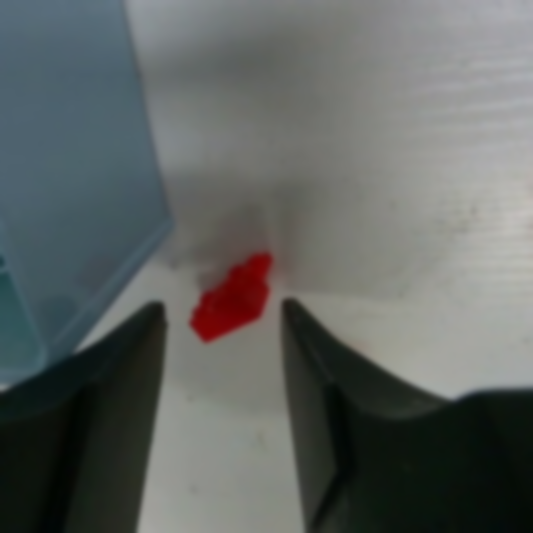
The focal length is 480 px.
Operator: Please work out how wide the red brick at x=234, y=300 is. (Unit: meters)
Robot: 0.017
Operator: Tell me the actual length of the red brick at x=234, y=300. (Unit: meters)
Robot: 0.032
